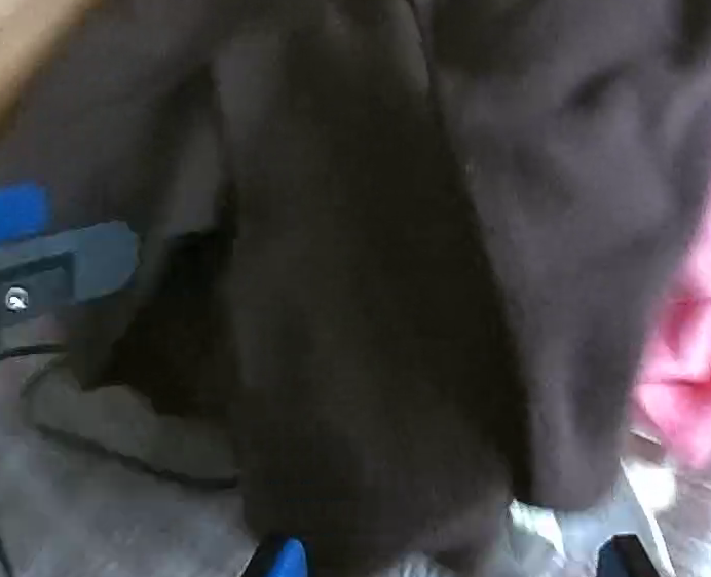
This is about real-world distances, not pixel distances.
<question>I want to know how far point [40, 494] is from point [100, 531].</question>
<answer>About 3.8 cm.</answer>
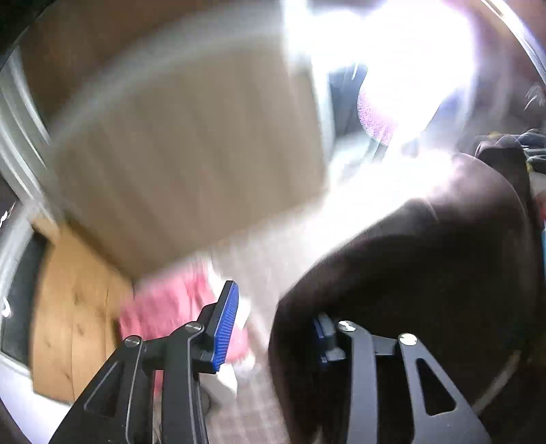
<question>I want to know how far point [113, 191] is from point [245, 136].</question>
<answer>About 32.3 cm.</answer>
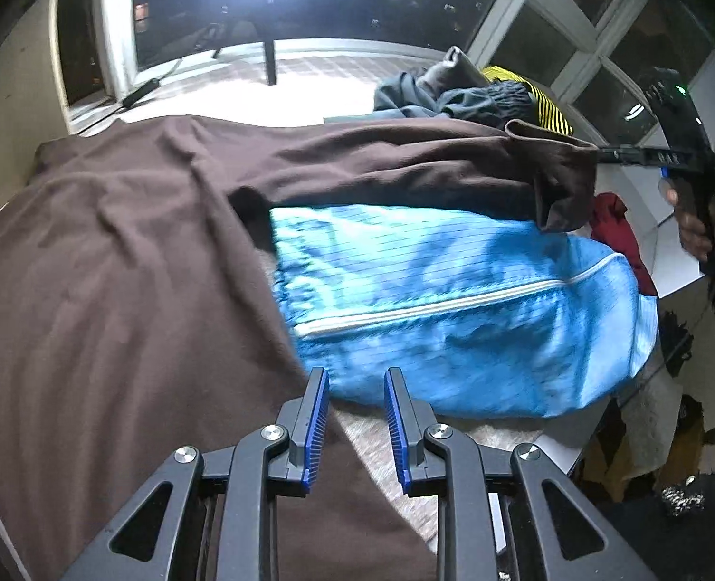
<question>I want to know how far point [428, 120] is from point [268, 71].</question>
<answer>About 30.4 cm.</answer>
